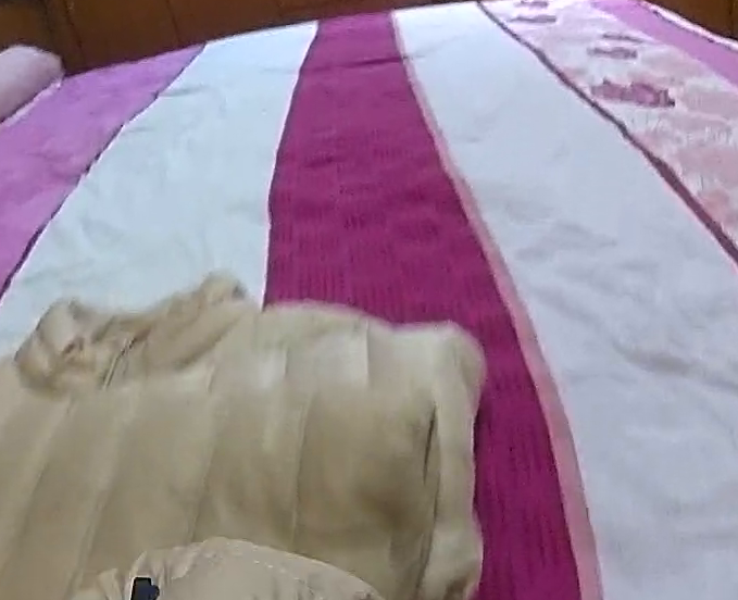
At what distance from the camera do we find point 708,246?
49.5 centimetres

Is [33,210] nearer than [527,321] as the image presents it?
No

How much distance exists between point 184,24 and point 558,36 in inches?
59.92

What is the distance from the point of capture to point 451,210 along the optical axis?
1.932ft

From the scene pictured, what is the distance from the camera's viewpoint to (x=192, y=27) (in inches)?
86.23

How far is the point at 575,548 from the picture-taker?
29.3 cm

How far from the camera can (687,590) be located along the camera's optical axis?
0.26 m

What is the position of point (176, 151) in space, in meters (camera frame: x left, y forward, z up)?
(0.244, 0.842, 0.203)

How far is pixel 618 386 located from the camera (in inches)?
14.92

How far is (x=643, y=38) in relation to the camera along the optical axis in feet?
3.61

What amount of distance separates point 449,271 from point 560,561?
10.50 inches

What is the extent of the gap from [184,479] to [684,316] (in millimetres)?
347

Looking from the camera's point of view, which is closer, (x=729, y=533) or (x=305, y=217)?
(x=729, y=533)

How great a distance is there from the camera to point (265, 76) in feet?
3.73

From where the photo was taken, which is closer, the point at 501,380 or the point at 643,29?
the point at 501,380

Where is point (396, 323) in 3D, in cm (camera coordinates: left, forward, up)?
(-1.9, 46.6, -1.6)

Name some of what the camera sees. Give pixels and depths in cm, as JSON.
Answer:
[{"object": "bed", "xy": [680, 396], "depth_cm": 36.7}]

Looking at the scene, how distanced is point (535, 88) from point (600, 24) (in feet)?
1.71
